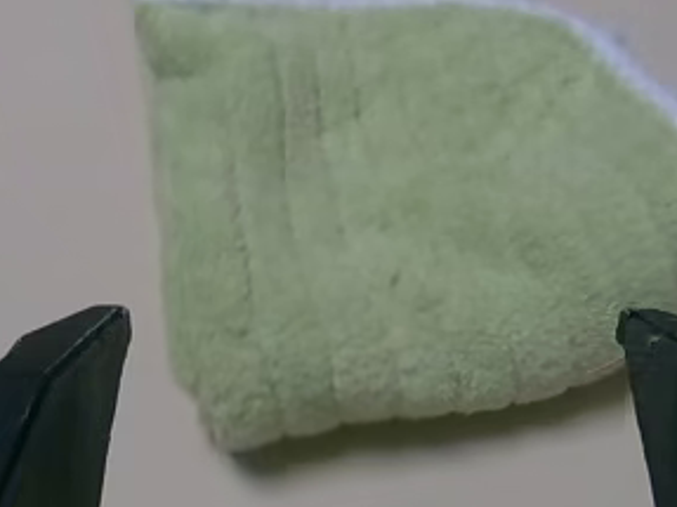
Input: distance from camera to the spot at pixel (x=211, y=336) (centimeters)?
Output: 19.5
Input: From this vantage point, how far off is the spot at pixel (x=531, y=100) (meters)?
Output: 0.229
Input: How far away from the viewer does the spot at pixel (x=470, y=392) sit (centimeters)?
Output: 18.8
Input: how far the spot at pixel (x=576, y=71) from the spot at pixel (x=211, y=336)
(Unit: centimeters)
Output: 10.9
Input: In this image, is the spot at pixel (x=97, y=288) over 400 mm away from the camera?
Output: No.
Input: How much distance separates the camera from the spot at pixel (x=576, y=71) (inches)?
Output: 9.0
